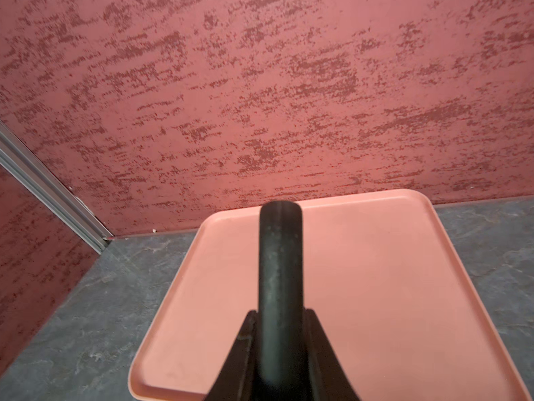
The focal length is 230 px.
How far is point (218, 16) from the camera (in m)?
0.251
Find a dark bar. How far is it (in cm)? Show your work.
Pixel: (281, 362)
Endpoints: (258, 301), (303, 299)
Size in the image = √((303 − 258)² + (301 − 299)²) = 45 px
Physical size ≈ 1.3 cm
Depth = focal length × physical size / size in the image = 230 × 1.3 / 45 = 6.6 cm
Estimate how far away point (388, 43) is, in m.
0.243
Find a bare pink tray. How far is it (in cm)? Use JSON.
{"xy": [391, 294], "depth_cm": 25.7}
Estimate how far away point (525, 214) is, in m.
0.284
